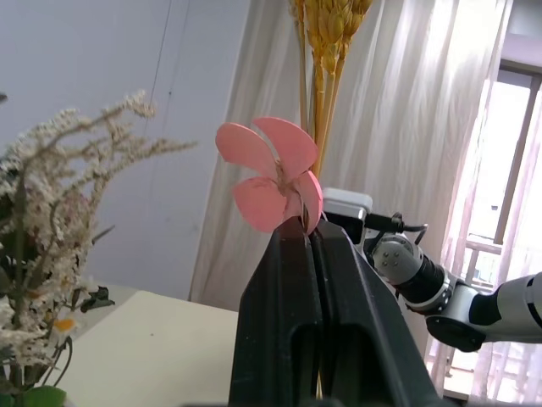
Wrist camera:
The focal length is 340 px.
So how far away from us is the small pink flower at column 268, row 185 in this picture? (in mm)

110 millimetres

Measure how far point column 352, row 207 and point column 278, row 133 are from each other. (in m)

0.215 metres

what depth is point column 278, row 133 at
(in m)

0.098 metres

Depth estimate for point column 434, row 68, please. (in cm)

141.1 centimetres

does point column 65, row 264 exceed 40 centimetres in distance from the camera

no

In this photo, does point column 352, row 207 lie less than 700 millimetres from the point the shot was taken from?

yes

